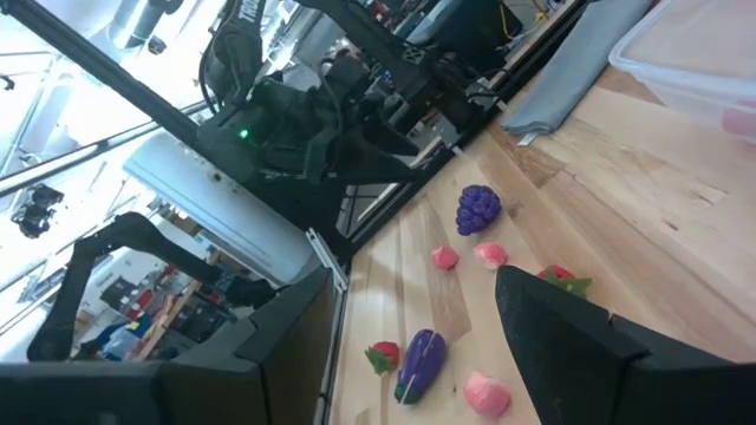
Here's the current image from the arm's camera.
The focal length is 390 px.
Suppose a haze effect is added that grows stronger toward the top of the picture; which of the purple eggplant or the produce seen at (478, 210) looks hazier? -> the produce
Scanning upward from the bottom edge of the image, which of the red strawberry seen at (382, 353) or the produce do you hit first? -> the red strawberry
